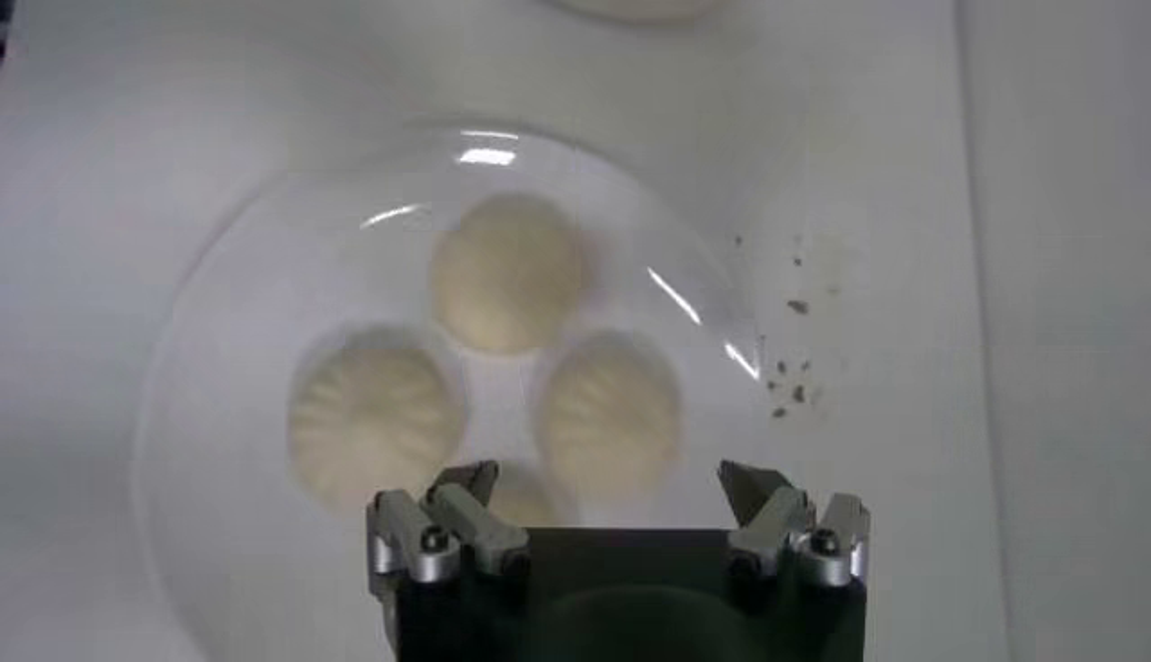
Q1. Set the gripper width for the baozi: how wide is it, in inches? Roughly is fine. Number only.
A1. 3

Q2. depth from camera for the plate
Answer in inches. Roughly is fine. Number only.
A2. 11

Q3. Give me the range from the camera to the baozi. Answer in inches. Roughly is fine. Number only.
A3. 13

